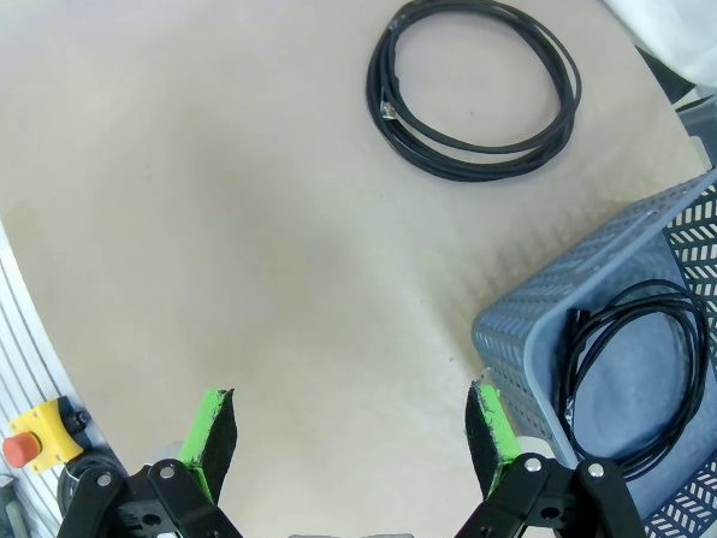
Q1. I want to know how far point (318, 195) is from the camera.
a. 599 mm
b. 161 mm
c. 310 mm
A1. c

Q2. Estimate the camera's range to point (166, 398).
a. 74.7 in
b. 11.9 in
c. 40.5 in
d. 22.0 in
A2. b

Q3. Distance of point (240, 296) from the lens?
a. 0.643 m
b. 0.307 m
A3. b

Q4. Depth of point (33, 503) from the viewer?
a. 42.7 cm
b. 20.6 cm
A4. a

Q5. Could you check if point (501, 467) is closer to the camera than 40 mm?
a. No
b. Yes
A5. a

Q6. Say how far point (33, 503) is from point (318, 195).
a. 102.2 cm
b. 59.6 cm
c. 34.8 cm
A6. b

